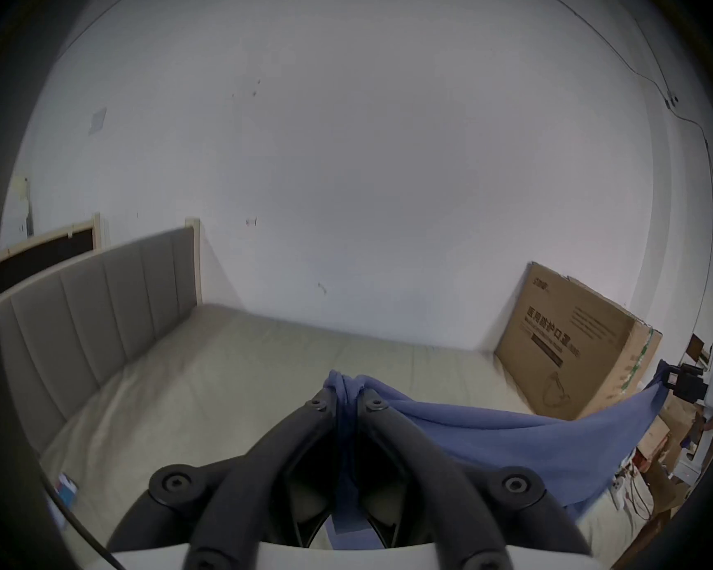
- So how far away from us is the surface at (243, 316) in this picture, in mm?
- 934 mm
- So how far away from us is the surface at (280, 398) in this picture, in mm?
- 586 mm
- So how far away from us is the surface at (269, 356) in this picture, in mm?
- 743 mm
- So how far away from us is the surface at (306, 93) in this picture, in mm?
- 697 mm
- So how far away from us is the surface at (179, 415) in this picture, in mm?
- 417 mm
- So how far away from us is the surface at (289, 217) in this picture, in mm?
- 873 mm
